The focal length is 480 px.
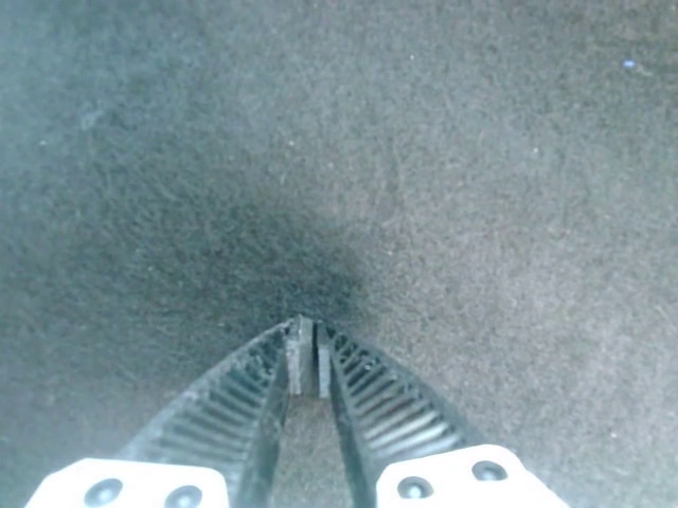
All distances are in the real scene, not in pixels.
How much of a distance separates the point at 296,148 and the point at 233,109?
2.0cm

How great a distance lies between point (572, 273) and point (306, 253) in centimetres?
7.8

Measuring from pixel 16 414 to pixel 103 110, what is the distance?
0.312 feet

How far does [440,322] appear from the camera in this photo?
0.141 metres

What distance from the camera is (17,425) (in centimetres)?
14.5

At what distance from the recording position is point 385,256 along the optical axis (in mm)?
138

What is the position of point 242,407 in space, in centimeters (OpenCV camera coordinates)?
(-2.0, 2.9, 9.0)

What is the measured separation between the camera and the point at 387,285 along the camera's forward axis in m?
0.139

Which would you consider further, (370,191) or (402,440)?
(370,191)

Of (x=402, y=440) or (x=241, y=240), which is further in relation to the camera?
(x=241, y=240)

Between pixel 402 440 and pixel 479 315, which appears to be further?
pixel 479 315

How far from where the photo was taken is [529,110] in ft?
0.445

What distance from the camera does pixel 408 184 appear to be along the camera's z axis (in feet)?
0.447

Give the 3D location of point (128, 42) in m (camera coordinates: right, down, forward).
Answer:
(-0.060, -0.058, 0.131)

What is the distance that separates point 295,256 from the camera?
0.453 ft

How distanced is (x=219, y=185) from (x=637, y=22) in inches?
4.93

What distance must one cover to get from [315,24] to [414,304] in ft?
0.272

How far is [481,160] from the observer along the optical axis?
0.137 meters

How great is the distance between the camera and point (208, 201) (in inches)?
5.38

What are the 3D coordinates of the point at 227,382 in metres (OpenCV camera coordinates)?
(-0.025, 0.026, 0.097)
